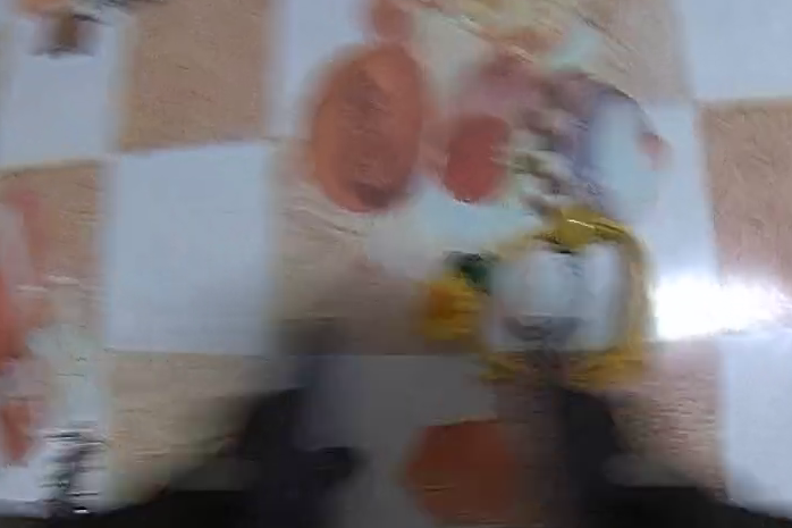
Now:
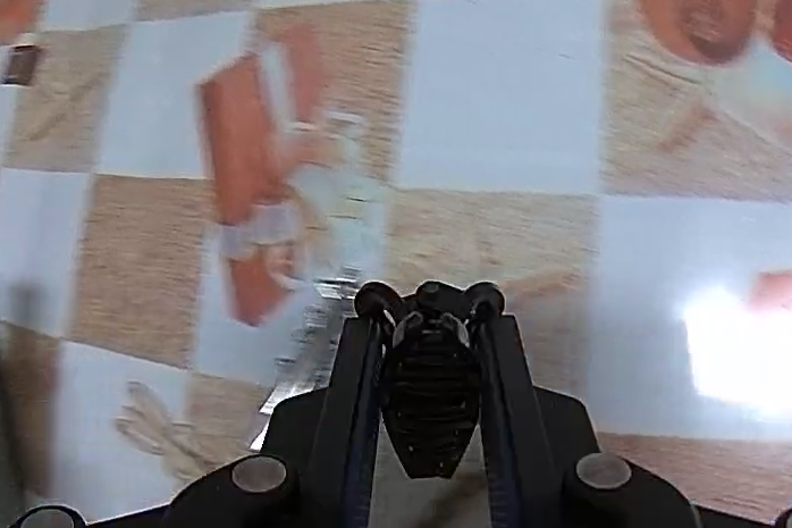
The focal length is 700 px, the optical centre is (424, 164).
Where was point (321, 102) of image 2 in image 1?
[44, 265]
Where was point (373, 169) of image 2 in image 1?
[88, 331]
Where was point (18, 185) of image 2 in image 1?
out of view
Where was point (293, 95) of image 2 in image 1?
[21, 258]
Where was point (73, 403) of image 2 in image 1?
out of view
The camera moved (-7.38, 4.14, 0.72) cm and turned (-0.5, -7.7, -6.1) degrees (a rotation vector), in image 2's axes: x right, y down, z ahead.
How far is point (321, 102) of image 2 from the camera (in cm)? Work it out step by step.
Same point in image 1: (44, 265)
Lens distortion: too large to triangulate
Estimated depth ≈ 23.0 cm
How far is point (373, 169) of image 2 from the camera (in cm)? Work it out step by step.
Same point in image 1: (88, 331)
Lens distortion: too large to triangulate
Estimated depth ≈ 21.8 cm
